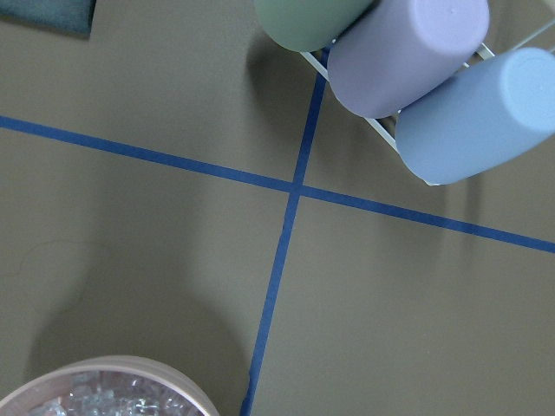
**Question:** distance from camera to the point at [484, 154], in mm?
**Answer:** 264 millimeters

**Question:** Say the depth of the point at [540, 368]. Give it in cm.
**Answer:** 40.1 centimeters

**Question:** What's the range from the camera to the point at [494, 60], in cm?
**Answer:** 24.5 centimeters

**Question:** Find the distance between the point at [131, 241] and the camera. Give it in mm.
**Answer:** 367 millimeters

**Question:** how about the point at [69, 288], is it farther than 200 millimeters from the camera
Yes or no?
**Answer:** Yes

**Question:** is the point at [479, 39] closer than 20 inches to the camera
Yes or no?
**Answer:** Yes

